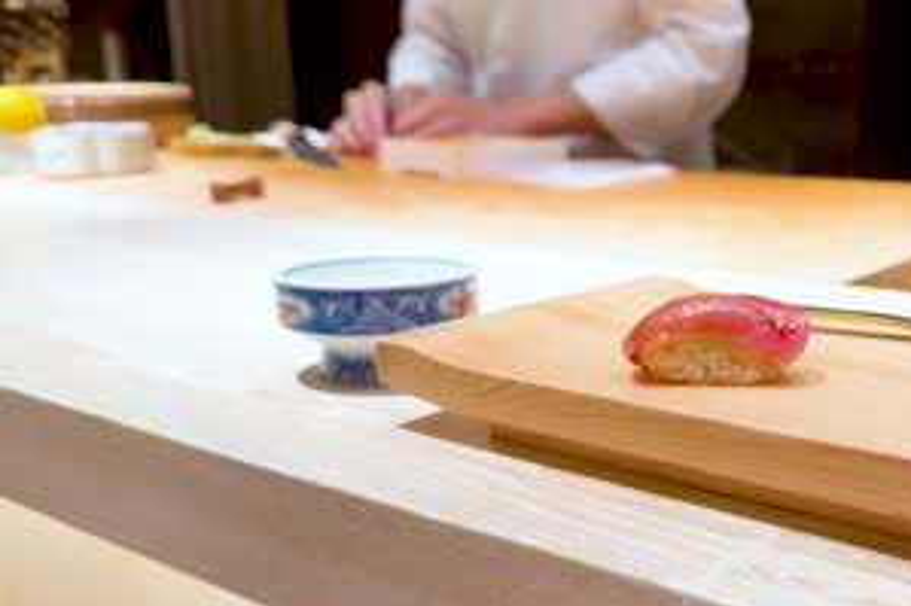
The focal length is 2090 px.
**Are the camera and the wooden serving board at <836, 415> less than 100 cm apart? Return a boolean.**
true

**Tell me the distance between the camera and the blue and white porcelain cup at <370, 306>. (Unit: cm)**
around 76.1 cm

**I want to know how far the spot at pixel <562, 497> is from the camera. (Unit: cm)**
around 66.9 cm

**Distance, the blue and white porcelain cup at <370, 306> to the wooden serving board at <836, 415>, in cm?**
around 19.8 cm

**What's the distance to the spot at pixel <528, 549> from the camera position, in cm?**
around 64.5 cm

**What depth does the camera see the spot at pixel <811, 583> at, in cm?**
around 61.9 cm

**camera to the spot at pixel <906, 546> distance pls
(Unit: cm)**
around 63.8 cm

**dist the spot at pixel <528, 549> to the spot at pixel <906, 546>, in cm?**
around 11.6 cm

